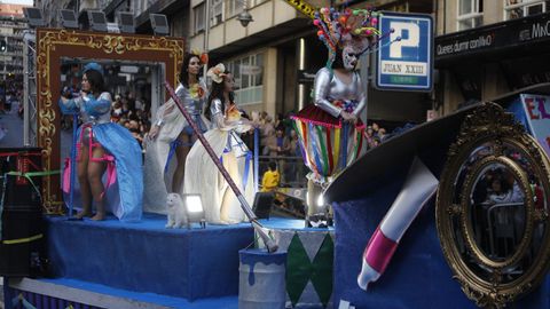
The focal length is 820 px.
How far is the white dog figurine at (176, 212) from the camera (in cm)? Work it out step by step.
Edge pixels: (177, 193), (177, 228)
Actual span ~ 25.5 cm
Span in pixels = 228 - 193 = 35 px
Depth = focal length * actual span / span in pixels = 820 * 25.5 / 35 = 597.4 cm
